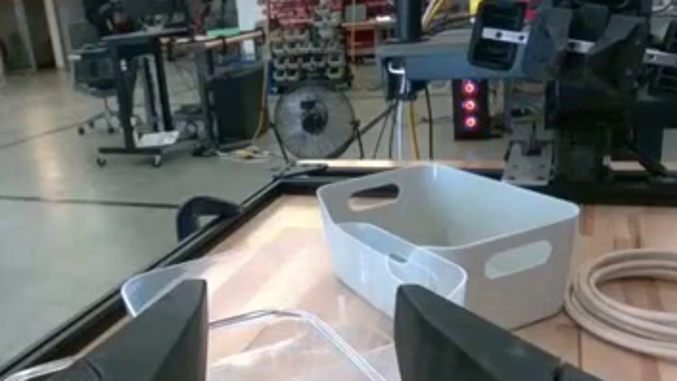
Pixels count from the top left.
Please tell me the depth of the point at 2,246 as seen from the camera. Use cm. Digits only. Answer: 291.4
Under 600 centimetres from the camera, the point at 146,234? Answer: Yes.
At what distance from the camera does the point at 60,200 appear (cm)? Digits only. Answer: 343.2
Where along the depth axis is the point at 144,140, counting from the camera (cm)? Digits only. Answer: 426.4
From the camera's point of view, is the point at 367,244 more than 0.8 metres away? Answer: No.
